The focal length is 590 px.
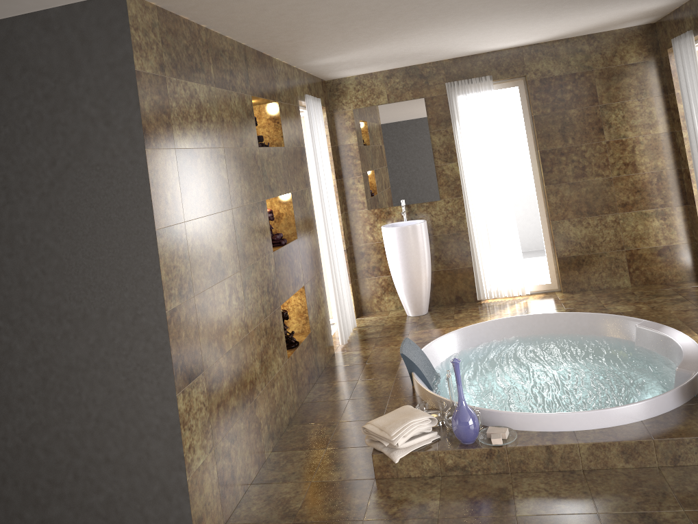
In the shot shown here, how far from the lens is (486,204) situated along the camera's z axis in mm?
6021

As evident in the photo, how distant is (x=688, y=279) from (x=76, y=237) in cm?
545

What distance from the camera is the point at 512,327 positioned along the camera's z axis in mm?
4833

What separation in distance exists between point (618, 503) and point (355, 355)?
2.66m

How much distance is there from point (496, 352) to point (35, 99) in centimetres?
344

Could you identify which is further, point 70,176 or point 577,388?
point 577,388

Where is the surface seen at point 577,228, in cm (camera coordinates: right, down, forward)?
(226, -33, 593)

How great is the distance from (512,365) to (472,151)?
247 cm

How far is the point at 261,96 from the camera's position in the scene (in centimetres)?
409

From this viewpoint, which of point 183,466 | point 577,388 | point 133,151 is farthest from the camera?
point 577,388

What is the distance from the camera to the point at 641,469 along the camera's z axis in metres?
3.02

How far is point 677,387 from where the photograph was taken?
3259 millimetres

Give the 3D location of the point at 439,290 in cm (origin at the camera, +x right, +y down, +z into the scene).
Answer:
(93, 28, 632)

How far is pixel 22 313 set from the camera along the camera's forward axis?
2836mm

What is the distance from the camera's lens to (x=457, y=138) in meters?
5.94

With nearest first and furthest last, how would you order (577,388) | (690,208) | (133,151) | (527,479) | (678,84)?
(133,151) → (527,479) → (577,388) → (678,84) → (690,208)

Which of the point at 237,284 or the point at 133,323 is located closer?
the point at 133,323

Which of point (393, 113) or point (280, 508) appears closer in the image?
point (280, 508)

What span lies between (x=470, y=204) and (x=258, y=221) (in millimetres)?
2897

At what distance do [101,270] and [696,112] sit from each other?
474 centimetres

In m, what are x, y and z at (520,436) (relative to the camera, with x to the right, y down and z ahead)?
(0.85, 0.84, 3.22)

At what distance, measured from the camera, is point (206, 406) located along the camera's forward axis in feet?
9.89

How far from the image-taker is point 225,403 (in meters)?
3.21
